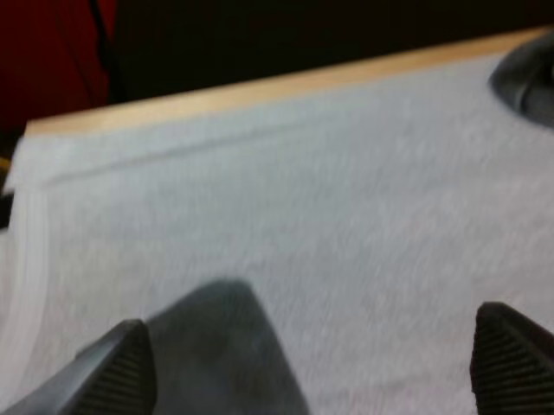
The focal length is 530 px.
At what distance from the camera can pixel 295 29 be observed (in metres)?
0.727

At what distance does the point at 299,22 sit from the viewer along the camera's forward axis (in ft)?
2.373
